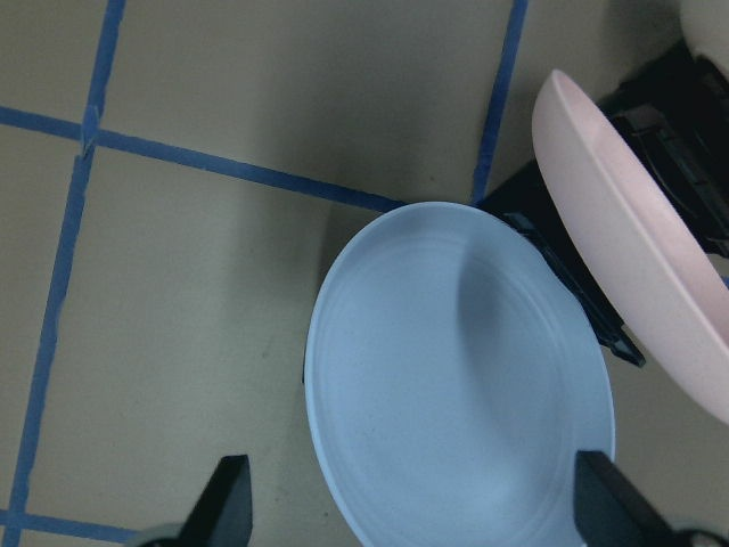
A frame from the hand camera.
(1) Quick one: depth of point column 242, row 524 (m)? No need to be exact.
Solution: 0.14 meters.
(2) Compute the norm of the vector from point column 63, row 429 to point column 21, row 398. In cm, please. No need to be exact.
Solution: 3 centimeters.
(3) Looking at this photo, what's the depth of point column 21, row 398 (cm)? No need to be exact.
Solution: 32 centimeters.
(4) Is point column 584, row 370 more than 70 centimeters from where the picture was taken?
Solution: No.
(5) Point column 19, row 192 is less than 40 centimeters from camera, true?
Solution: Yes.
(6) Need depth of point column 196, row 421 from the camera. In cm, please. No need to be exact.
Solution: 33 centimeters.
